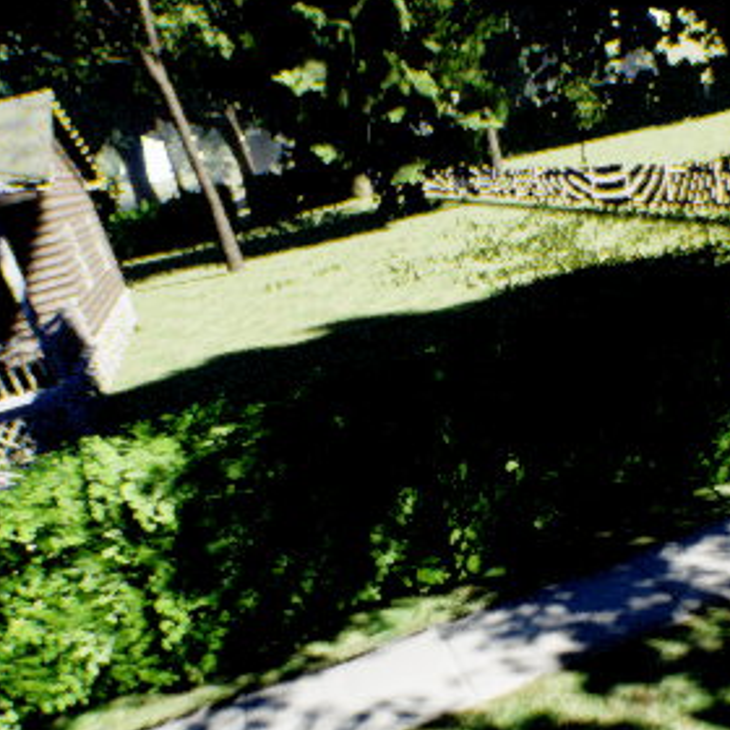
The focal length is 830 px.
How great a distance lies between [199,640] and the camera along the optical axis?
6.80 m

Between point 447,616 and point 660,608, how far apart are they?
5.89 ft

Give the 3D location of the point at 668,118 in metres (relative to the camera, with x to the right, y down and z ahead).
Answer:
(22.28, -17.48, 61.85)

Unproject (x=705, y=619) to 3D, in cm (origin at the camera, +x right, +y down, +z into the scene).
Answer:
(254, 188, 573)

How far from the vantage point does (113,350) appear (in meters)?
23.5

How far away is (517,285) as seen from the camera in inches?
766

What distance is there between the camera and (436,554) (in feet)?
24.1

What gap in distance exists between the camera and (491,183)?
3891cm

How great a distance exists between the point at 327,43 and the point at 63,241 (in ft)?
106

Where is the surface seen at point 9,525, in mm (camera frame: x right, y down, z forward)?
(-2558, 1217, 6373)

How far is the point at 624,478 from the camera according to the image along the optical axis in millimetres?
7372

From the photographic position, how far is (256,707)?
6.36 metres

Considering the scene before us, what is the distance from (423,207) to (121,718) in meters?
36.2

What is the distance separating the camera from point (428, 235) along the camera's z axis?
32.7m

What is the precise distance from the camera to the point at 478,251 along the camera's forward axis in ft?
84.1
